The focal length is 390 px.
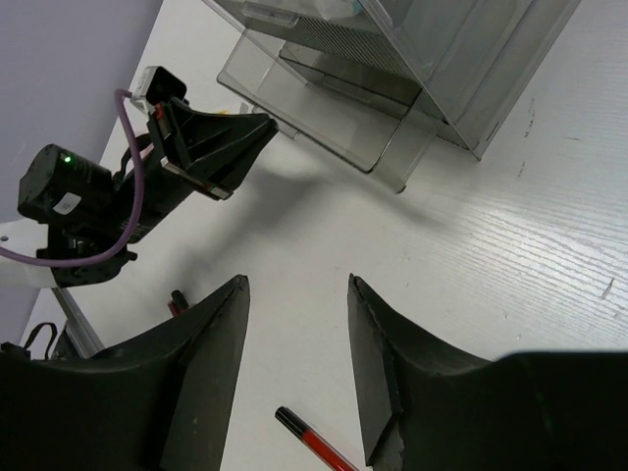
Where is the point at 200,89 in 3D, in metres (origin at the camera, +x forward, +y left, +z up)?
(0.635, 0.189, 0.252)

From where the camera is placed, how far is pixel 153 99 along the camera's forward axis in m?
0.393

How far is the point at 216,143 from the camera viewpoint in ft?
1.150

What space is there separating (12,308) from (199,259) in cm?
62.4

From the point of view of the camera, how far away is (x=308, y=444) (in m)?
0.347

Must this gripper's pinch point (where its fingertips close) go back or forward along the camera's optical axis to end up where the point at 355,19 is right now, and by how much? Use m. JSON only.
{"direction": "forward", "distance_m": 0.076}

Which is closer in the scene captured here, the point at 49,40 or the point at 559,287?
the point at 559,287

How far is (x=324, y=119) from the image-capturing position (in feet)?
1.460

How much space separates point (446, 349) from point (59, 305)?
35.59 inches

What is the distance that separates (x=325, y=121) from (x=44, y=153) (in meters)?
0.281

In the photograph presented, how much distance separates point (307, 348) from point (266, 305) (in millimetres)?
77

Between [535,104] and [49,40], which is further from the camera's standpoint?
[49,40]

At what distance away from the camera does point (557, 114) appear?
292 mm

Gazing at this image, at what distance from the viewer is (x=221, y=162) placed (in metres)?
0.344

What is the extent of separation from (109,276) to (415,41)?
0.384 metres

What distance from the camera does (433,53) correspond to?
0.225 m

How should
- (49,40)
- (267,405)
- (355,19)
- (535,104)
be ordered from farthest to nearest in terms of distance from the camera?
(49,40), (267,405), (535,104), (355,19)

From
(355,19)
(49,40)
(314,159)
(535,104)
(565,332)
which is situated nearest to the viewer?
(355,19)

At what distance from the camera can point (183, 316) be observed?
0.101 m

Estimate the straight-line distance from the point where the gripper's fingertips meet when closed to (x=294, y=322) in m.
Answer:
0.262

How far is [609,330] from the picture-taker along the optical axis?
243 mm

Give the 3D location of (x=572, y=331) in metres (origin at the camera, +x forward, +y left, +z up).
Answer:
(0.255, -0.173, -0.060)

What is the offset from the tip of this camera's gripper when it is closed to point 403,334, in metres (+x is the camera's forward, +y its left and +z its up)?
(-0.060, -0.027, -0.005)

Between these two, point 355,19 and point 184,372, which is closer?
point 184,372

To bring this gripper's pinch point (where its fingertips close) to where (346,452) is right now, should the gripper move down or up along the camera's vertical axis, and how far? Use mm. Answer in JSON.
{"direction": "down", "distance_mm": 168}

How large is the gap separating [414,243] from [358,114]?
16.3 centimetres

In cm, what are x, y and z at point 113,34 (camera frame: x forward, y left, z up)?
(81.6, 43.2, 44.4)
